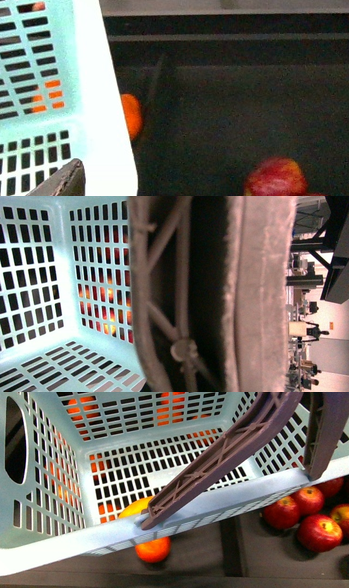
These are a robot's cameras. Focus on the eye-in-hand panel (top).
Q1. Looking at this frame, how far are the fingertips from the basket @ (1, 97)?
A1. 37.0 cm

